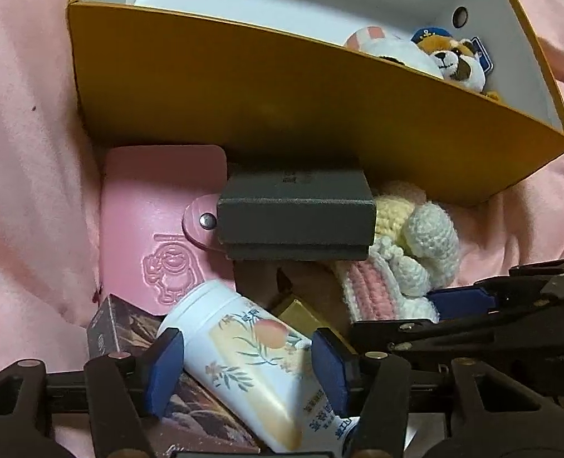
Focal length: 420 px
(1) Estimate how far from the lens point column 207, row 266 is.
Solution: Roughly 22.3 cm.
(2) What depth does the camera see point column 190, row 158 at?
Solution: Roughly 23.7 cm.
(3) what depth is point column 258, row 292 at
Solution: Roughly 23.1 cm.
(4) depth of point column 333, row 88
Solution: Roughly 19.3 cm.
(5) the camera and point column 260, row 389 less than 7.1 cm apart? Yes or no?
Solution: No.
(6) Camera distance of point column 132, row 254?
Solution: Roughly 21.4 cm.
